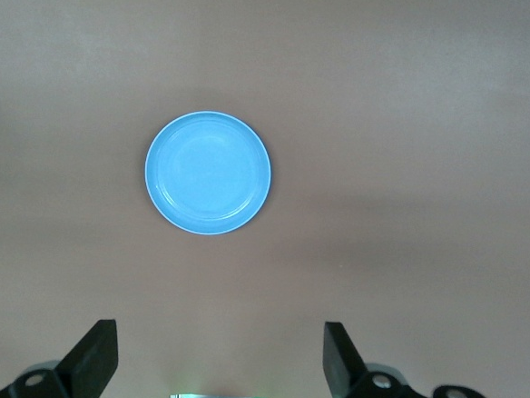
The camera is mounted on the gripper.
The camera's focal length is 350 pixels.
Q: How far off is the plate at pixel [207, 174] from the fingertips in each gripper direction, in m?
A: 0.050 meters to the left, 0.055 meters up and 0.422 meters forward.
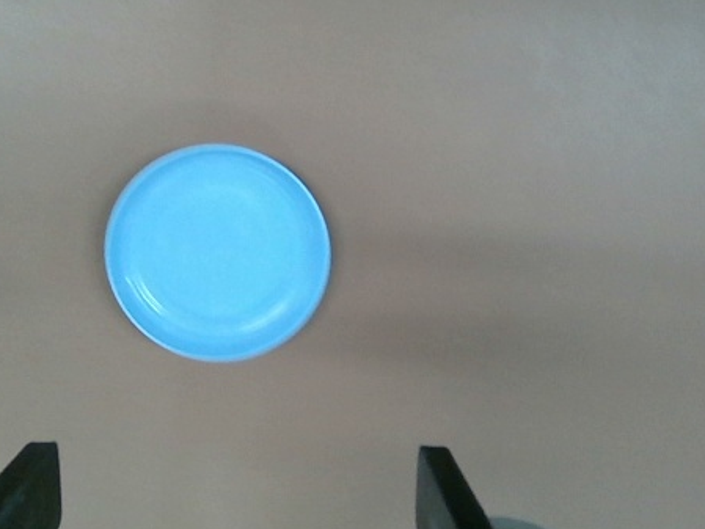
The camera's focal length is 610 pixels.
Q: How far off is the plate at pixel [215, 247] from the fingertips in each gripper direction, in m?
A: 0.049 meters to the left, 0.005 meters up and 0.400 meters forward.
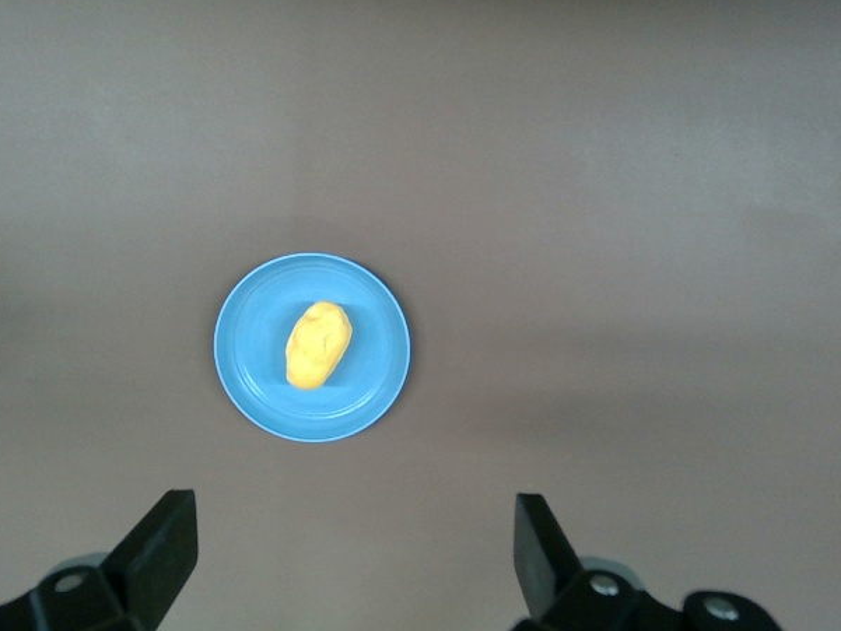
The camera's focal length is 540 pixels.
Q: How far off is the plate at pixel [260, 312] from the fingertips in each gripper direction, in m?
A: 0.126 meters to the left, 0.009 meters up and 0.404 meters forward.
